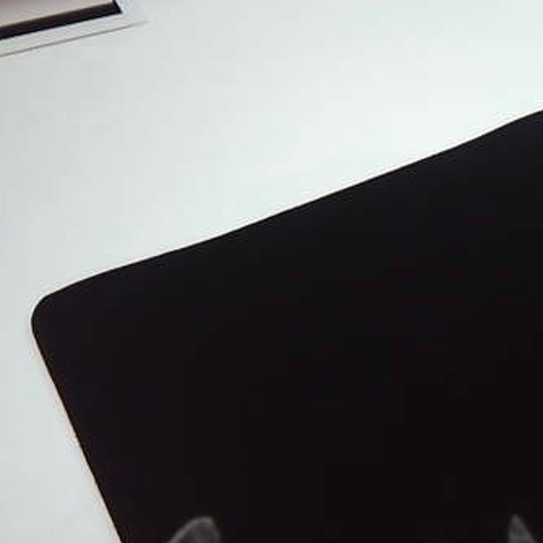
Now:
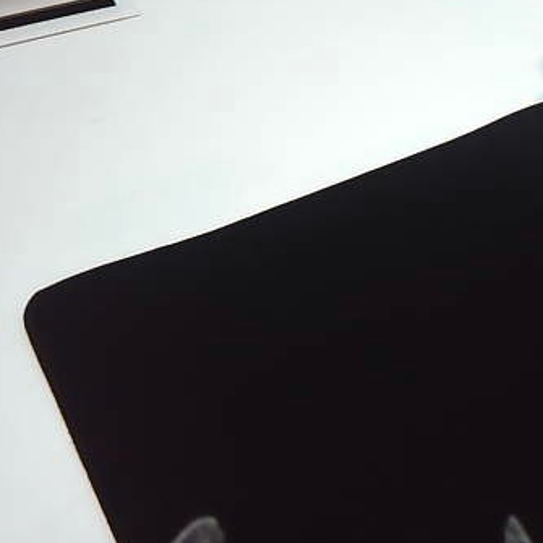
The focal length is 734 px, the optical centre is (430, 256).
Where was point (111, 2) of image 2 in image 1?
[117, 10]
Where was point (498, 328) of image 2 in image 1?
[502, 334]
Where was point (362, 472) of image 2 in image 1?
[366, 478]
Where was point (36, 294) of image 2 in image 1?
[43, 299]
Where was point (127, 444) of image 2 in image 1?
[131, 450]
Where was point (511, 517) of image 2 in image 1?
[514, 517]
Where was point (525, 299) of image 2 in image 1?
[529, 305]
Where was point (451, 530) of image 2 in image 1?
[455, 537]
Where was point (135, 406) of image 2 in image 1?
[139, 411]
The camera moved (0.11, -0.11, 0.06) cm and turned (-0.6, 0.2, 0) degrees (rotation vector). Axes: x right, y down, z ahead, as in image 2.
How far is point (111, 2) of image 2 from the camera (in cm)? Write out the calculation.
In image 1: (117, 10)
Lens distortion: small
With the camera's turn undone = (117, 10) rotated by (0.6, -0.2, 0) degrees = (113, 1)
Disparity in x = 113 − 111 = 2 px, too small to triangulate
Depth by eye ≈ 50.8 cm
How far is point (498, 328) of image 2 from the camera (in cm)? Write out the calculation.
In image 1: (502, 334)
Lens distortion: small
With the camera's turn undone = (502, 334) rotated by (0.6, -0.2, 0) degrees = (499, 326)
Disparity in y = 326 − 328 = -2 px, too small to triangulate
Depth by eye ≈ 40.3 cm
